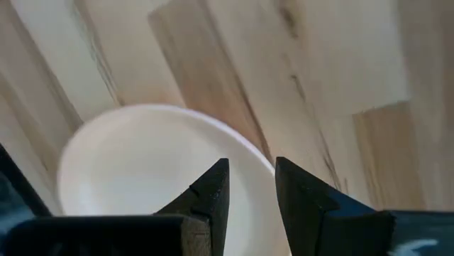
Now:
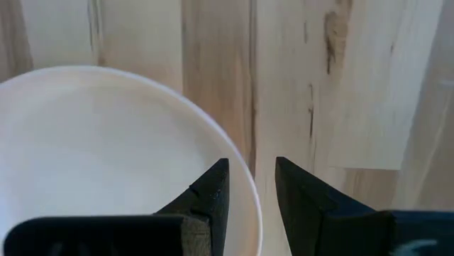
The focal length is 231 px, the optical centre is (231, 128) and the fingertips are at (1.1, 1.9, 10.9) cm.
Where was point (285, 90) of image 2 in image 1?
[263, 68]
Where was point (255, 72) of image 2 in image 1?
[232, 65]
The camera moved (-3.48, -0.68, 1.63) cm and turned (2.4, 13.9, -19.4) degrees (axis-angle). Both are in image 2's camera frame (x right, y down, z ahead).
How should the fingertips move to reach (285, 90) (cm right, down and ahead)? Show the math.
In image 1: (263, 68)
Lens distortion: small
Corrected for the turn = (263, 68) rotated by (-2.4, -13.9, 19.4) degrees = (224, 83)
Shift in x = 224 - 285 = -61 px
Pixels from centre = 224 - 231 = -7 px
Depth = (focal length * move right - pixels from centre * move ahead) / shift = (231 * (-3.48) - (-7) * 1.63) / (-61) = (-803.88 - (-11.41)) / (-61) = -792.47 / (-61) = 13.0 cm
Right of the camera = (x - centre x) * depth / focal length = (285 - 231) * 13.0 / 231 = 3.0 cm
Down from the camera = (y - centre y) * depth / focal length = (90 - 128) * 13.0 / 231 = -2.1 cm
From the fingertips = (right, down, depth) - fingertips = (3.0, -2.1, 13.0) - (1.1, 1.9, 10.9) = (1.9, -4.0, 2.1) cm
Between the fingers? no
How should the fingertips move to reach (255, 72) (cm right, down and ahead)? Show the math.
In image 1: (232, 65)
Lens distortion: small
Corrected for the turn = (232, 65) rotated by (-2.4, -13.9, 19.4) degrees = (196, 69)
Shift in x = 196 - 255 = -59 px
Pixels from centre = 196 - 231 = -35 px
Depth = (focal length * move right - pixels from centre * move ahead) / shift = (231 * (-3.48) - (-35) * 1.63) / (-59) = (-803.88 - (-57.05)) / (-59) = -746.83 / (-59) = 12.7 cm
Right of the camera = (x - centre x) * depth / focal length = (255 - 231) * 12.7 / 231 = 1.3 cm
Down from the camera = (y - centre y) * depth / focal length = (72 - 128) * 12.7 / 231 = -3.1 cm
From the fingertips = (right, down, depth) - fingertips = (1.3, -3.1, 12.7) - (1.1, 1.9, 10.9) = (0.2, -5.0, 1.8) cm
Between the fingers? no
